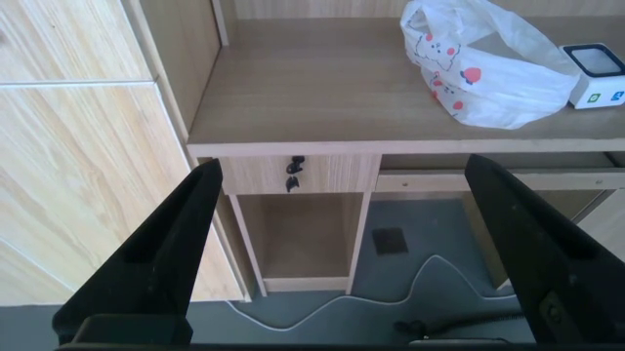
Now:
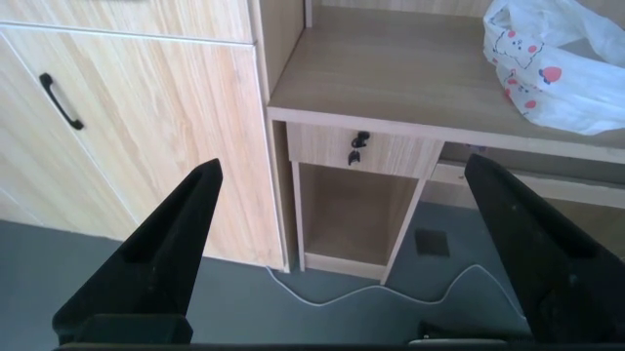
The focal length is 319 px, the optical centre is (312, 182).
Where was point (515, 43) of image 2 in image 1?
[433, 46]
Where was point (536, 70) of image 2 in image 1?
[458, 72]
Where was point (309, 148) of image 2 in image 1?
[243, 180]
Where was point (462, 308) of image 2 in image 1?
[427, 302]
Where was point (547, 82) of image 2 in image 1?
[469, 83]
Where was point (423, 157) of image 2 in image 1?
[363, 172]
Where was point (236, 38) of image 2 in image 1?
[132, 76]
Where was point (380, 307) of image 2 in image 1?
[349, 318]
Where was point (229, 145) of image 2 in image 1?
[152, 189]
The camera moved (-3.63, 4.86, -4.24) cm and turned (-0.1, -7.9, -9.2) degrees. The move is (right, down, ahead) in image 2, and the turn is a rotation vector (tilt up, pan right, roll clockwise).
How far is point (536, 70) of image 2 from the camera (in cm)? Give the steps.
Match in image 1: (458, 72)
Lens distortion: small
With the camera's turn undone = (458, 72) rotated by (0.1, 7.9, 9.2) degrees = (533, 93)
Disparity in y = 93 - 70 = 23 px
Pixels from centre = 93 - 182 = -89 px
Depth = (focal length * move down - pixels from centre * move ahead) / disparity = (319 * 4.86 - (-89) * (-4.24)) / 23 = (1550.34 - 377.36) / 23 = 1172.98 / 23 = 51.0 cm
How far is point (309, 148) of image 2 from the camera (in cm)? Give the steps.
Match in image 1: (243, 180)
Lens distortion: small
With the camera's turn undone = (243, 180) rotated by (0.1, 7.9, 9.2) degrees = (289, 172)
Disparity in y = 172 - 148 = 24 px
Pixels from centre = 172 - 182 = -10 px
Depth = (focal length * move down - pixels from centre * move ahead) / disparity = (319 * 4.86 - (-10) * (-4.24)) / 24 = (1550.34 - 42.4) / 24 = 1507.94 / 24 = 62.8 cm
